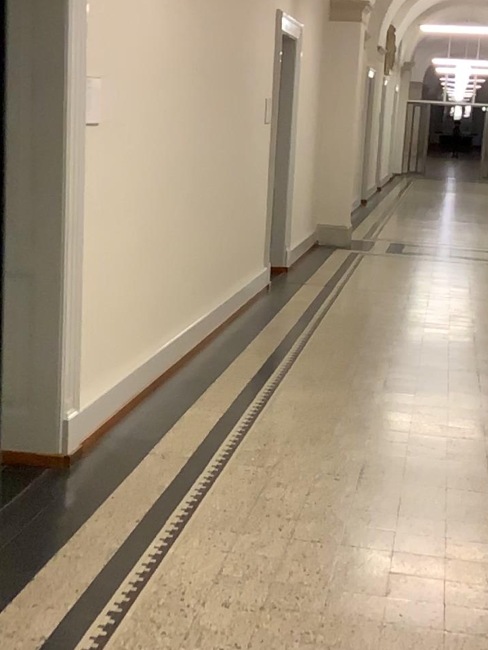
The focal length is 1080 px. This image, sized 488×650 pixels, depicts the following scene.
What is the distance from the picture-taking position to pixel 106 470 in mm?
4799

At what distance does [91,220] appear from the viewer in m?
4.81

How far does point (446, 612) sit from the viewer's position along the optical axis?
3633 mm

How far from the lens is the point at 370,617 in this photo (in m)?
3.58

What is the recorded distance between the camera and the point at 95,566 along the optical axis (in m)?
3.83

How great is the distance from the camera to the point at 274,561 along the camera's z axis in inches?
156
